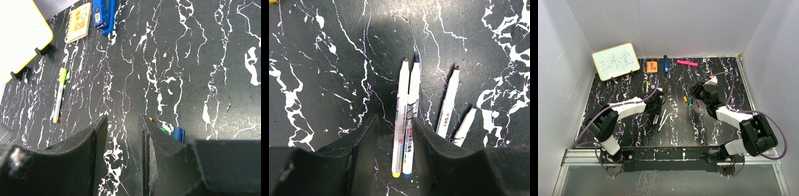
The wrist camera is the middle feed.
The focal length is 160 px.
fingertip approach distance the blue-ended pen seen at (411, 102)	1.0 centimetres
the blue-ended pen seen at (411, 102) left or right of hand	right
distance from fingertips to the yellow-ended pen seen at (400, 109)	1.0 centimetres
